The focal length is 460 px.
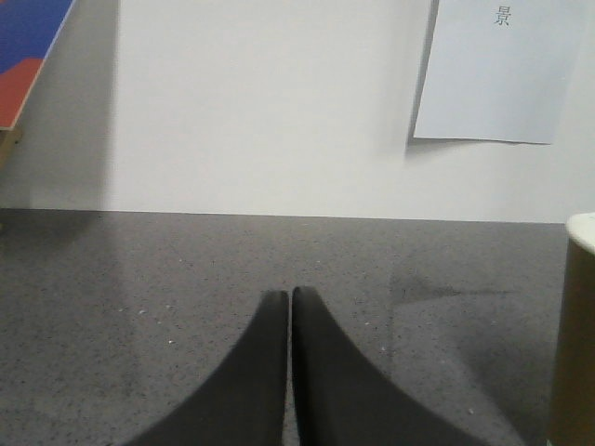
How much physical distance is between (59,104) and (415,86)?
0.457 m

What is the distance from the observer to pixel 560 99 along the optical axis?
610 mm

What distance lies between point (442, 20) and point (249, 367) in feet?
1.913

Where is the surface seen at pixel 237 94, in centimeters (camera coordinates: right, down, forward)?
(-6.7, -14.3, 60.0)

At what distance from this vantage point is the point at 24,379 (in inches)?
11.54

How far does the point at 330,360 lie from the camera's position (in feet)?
0.268

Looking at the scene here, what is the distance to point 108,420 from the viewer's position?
262 mm

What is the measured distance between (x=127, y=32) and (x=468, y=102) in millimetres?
439

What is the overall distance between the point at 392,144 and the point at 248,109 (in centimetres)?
20.0

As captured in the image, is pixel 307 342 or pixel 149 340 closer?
pixel 307 342

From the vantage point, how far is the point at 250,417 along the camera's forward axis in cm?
6.5

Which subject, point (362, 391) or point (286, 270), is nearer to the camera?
point (362, 391)

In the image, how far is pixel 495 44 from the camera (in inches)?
22.96

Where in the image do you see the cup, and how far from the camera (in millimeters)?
(578,325), 216 millimeters

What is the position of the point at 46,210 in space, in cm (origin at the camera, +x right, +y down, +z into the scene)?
(-31.3, 0.9, 59.8)

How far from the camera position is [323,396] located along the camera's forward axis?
0.234ft

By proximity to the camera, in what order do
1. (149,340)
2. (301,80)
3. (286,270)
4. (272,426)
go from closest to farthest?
(272,426) < (149,340) < (286,270) < (301,80)

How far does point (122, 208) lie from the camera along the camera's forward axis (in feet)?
2.065
